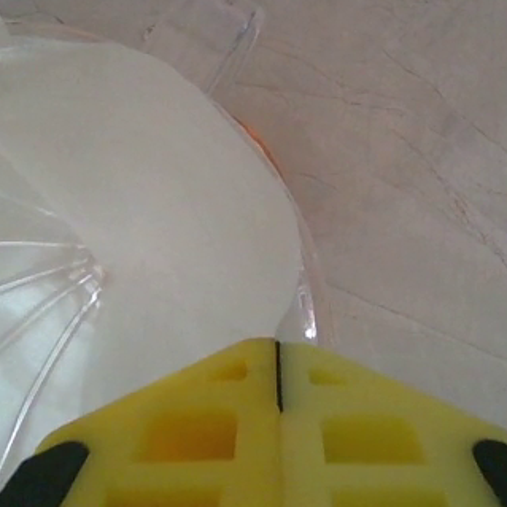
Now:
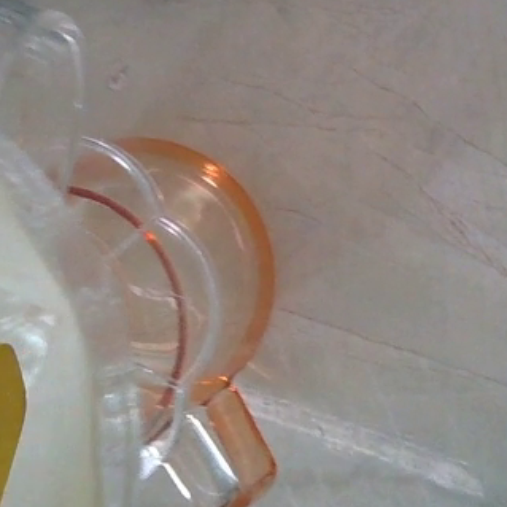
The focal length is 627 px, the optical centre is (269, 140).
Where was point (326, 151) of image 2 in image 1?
[348, 124]
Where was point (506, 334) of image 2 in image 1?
[490, 306]
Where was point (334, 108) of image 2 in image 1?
[360, 85]
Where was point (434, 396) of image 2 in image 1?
[421, 357]
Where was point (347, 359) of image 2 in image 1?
[346, 318]
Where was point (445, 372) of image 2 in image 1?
[433, 336]
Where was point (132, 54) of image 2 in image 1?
[170, 9]
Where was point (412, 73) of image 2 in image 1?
[436, 61]
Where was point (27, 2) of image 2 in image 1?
out of view
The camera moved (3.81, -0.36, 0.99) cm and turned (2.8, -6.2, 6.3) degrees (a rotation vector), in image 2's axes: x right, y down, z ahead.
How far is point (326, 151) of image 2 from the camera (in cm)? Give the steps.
In image 1: (348, 124)
Lens distortion: small
Without the rotation = (348, 124) rotated by (-2.8, 6.2, -6.3) degrees = (417, 142)
Shift in x = 417 − 326 = 91 px
Pixels from centre = 417 − 269 = 148 px
Depth = (focal length × move right − pixels from centre × move ahead) ÷ shift = (627 × 3.81 − 148 × 0.99) ÷ 91 = (2388.87 − 146.52) ÷ 91 = 2242.35 ÷ 91 = 24.6 cm
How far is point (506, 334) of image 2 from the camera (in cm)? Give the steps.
In image 1: (490, 306)
Lens distortion: small
Without the rotation = (490, 306) rotated by (-2.8, 6.2, -6.3) degrees = (593, 317)
Shift in x = 593 − 506 = 87 px
Pixels from centre = 593 − 269 = 324 px
Depth = (focal length × move right − pixels from centre × move ahead) ÷ shift = (627 × 3.81 − 324 × 0.99) ÷ 87 = (2388.87 − 320.76) ÷ 87 = 2068.11 ÷ 87 = 23.8 cm
